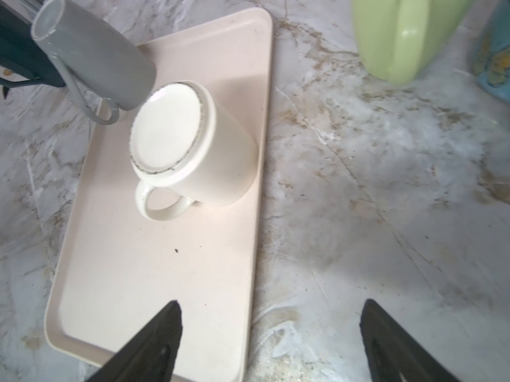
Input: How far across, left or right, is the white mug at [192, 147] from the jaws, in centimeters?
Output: 5.6 centimeters to the left
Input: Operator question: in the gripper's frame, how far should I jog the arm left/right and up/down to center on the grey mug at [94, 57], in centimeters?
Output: 20.3 centimeters to the left, 10.5 centimeters up
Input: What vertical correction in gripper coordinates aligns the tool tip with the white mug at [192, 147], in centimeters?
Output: 4.6 centimeters up
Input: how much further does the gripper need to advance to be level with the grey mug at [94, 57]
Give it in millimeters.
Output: 215 millimeters
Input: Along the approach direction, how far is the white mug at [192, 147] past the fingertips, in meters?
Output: 0.080 meters
